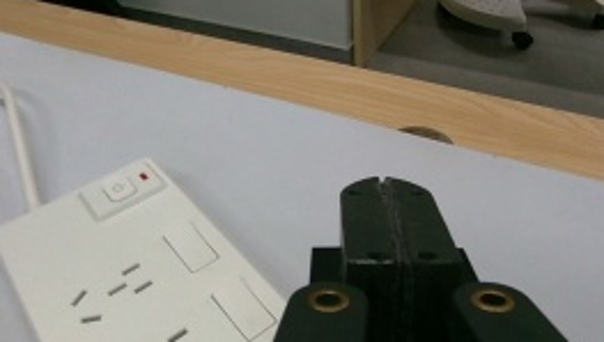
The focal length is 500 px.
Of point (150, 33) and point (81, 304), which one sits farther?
point (150, 33)

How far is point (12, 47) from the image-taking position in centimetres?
46.1

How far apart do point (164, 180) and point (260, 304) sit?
0.099 metres

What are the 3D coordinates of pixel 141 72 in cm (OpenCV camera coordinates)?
(-12.6, -7.8, 40.9)

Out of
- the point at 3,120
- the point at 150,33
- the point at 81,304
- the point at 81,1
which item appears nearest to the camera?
the point at 81,304

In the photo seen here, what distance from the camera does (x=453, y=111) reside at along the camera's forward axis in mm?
371

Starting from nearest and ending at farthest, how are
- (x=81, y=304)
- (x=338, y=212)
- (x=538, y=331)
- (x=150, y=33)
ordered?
(x=538, y=331) < (x=81, y=304) < (x=338, y=212) < (x=150, y=33)

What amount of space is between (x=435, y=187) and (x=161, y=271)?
15.5 centimetres

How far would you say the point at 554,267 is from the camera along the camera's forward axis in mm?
234

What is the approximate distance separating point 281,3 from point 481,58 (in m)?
0.676

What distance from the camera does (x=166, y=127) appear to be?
34.8 cm

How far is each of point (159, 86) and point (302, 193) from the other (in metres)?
0.168

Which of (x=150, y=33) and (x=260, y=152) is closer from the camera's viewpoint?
(x=260, y=152)

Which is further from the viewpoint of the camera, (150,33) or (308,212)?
(150,33)

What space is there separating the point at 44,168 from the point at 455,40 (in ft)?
5.374

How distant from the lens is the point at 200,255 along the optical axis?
226 mm

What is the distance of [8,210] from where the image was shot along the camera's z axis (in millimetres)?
299

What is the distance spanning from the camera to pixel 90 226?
24.7 centimetres

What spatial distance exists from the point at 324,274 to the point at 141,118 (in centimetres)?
29.8

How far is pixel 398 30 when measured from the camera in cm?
180.9

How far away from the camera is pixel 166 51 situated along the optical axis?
0.478 metres

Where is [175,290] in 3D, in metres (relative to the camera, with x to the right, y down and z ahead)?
(-0.053, 0.051, 0.214)

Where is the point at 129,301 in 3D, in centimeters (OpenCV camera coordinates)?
(-7.1, 5.5, 21.2)
